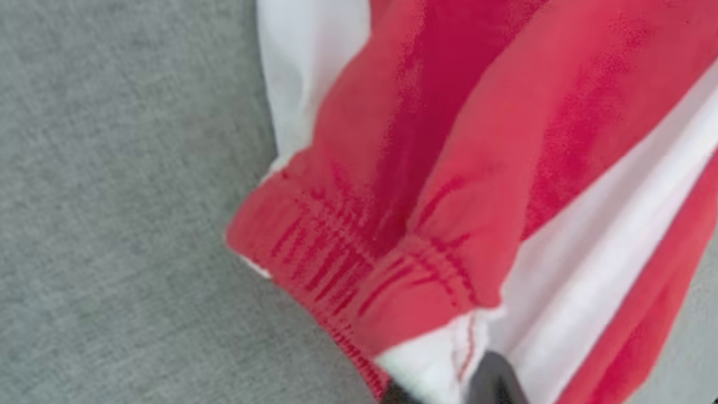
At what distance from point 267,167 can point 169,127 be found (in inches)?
0.92

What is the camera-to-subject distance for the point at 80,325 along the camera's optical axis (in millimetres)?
142

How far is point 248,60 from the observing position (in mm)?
157

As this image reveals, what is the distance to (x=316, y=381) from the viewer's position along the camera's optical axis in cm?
17.1

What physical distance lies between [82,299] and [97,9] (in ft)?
0.194

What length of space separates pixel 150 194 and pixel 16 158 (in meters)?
0.026

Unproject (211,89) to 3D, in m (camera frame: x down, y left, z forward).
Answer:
(-0.024, 0.033, 0.153)

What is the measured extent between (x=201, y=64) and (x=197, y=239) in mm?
39

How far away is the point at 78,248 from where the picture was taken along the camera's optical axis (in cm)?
14.1

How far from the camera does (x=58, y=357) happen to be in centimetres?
13.9

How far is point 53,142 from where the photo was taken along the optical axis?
0.138 metres

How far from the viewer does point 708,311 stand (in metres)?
0.289

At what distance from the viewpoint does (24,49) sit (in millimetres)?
135

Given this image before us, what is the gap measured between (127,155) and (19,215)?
24 millimetres

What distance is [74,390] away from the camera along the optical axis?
0.141 metres

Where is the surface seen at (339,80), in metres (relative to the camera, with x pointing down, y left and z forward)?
(-0.028, 0.005, 0.161)

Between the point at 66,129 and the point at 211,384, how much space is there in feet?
0.212

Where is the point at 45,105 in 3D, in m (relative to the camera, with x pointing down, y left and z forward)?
(-0.018, 0.061, 0.137)
